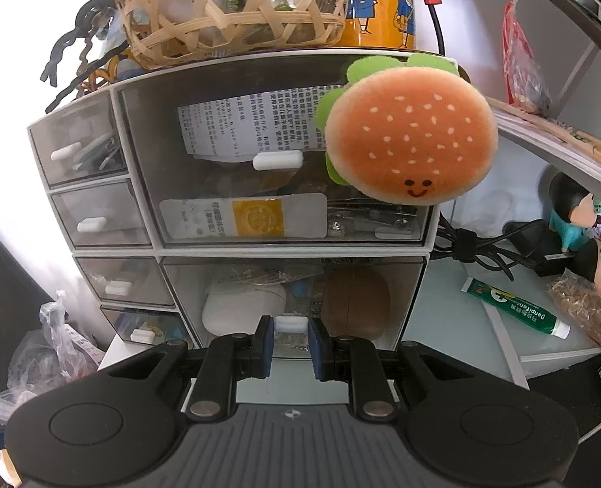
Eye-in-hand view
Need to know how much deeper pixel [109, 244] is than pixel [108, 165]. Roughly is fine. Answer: Just about 3 cm.
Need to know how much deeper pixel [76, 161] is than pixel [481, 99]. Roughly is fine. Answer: Just about 5 cm.
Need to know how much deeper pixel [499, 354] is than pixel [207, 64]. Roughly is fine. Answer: Just about 8 cm.
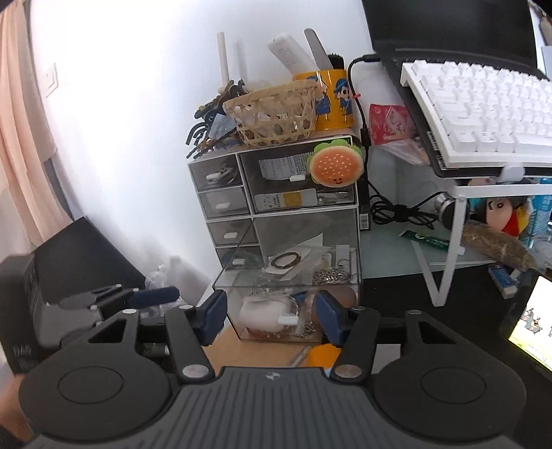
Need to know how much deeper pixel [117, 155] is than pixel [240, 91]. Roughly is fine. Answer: Just about 20 cm.
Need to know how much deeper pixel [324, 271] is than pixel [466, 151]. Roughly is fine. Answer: Just about 15 cm.
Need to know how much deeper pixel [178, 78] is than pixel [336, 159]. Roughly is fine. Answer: Just about 16 cm.
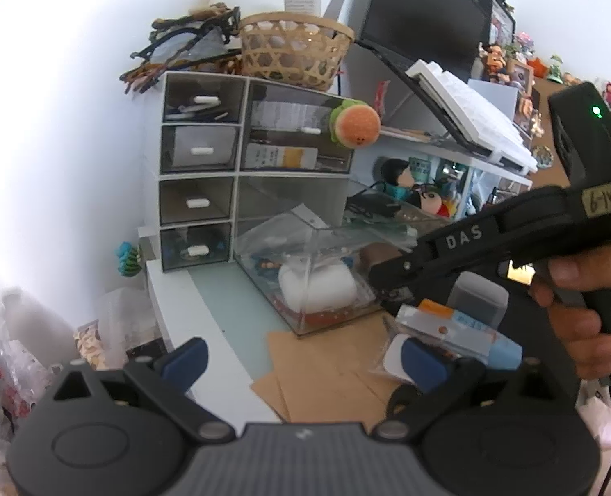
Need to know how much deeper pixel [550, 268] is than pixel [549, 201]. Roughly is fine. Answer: Just about 2 cm.
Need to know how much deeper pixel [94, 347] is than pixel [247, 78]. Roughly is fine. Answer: Just about 10 cm.
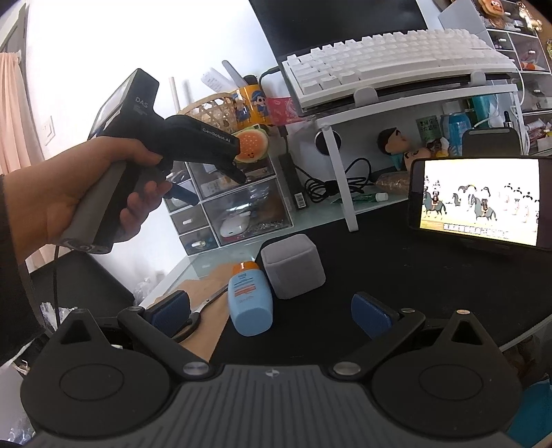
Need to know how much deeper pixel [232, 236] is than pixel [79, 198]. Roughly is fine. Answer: Just about 31 cm.
